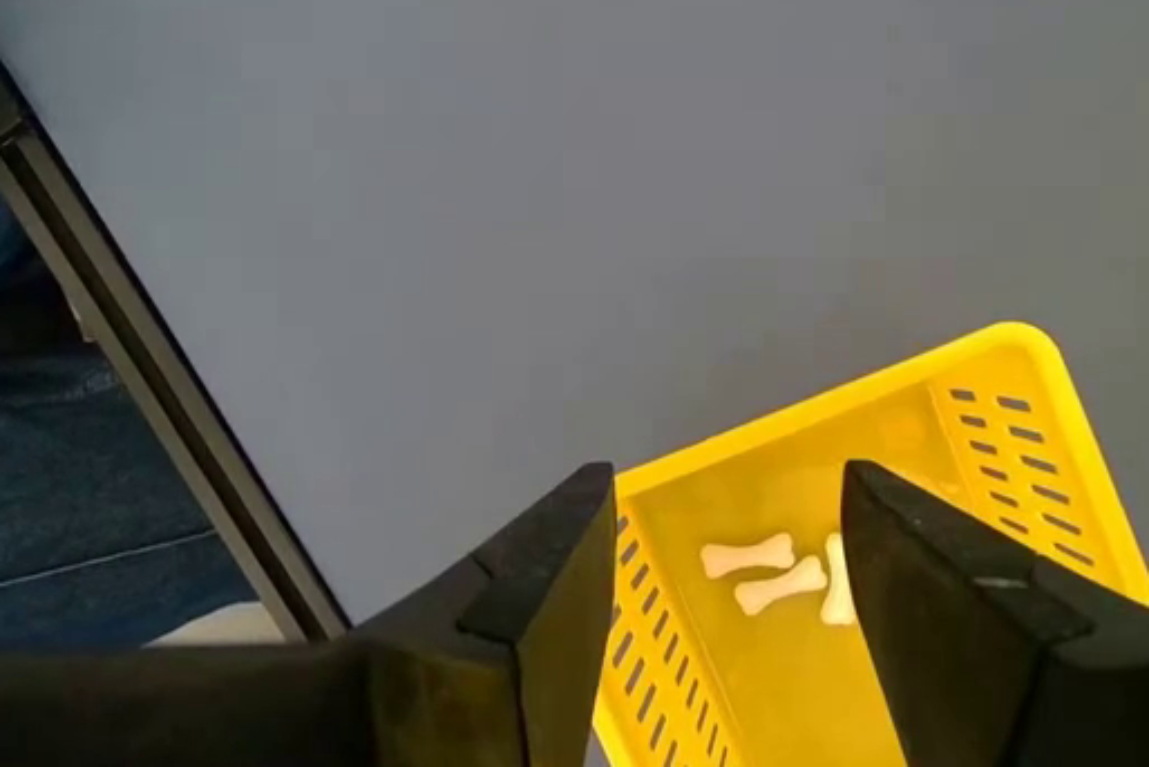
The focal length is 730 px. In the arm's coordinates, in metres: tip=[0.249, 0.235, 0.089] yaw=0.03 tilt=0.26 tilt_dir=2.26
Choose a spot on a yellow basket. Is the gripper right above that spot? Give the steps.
Yellow basket: pixel (738, 694)
Where the gripper would land: (751, 442)
Error right in the picture: about -0.005 m
Error up in the picture: about -0.090 m
Picture right, in the arm's axes = (cos(yaw), sin(yaw)) = (cos(0.03), sin(0.03)) = (1.000, 0.030)
Picture up, in the arm's axes = (-sin(yaw), cos(yaw)) = (-0.030, 1.000)
Move = error right * picture right + error up * picture up = -0.005 * (1.000, 0.030) + (-0.090) * (-0.030, 1.000) = (-0.002, -0.090) m
Target = tip + move = (0.249, 0.235) + (-0.002, -0.090) = (0.247, 0.145) m
Distance to move = sqrt((-0.002)^2 + (-0.090)^2) = 0.090 m
Lined up (within 0.02 m)? 0.090 >= 0.02, so no
